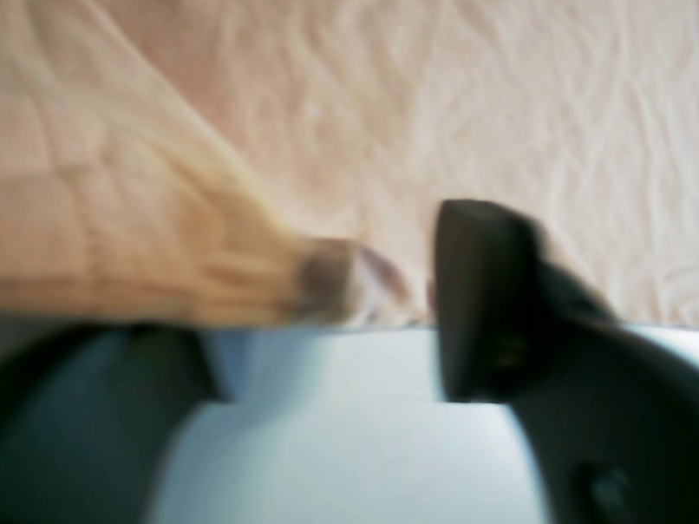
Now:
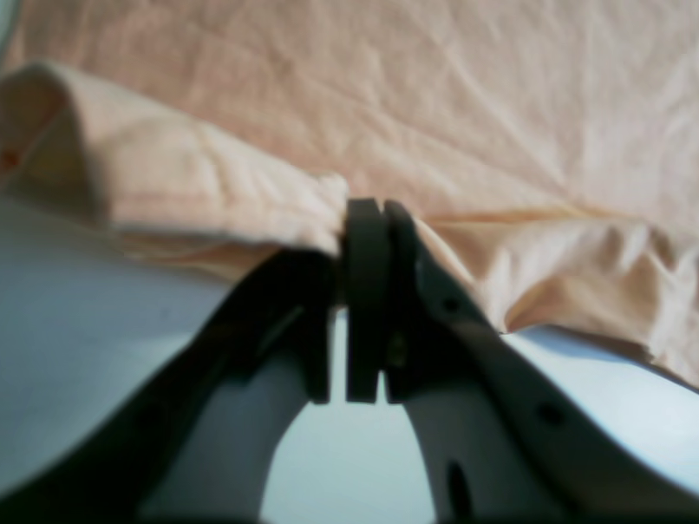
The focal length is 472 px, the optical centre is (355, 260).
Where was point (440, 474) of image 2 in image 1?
on the gripper
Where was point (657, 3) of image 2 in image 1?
out of view
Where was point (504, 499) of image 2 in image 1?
on the gripper
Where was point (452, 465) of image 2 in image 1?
on the gripper
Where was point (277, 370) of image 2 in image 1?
on the gripper
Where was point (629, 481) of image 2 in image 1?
on the gripper
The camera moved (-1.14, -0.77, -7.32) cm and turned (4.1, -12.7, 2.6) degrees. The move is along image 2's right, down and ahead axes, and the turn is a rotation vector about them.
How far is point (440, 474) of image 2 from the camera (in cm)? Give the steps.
Same point in image 1: it moves with the camera, so can't triangulate
Depth ≈ 8.9 cm
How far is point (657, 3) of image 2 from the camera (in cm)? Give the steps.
Same point in image 1: out of view, so can't triangulate
Depth ≈ 26.4 cm
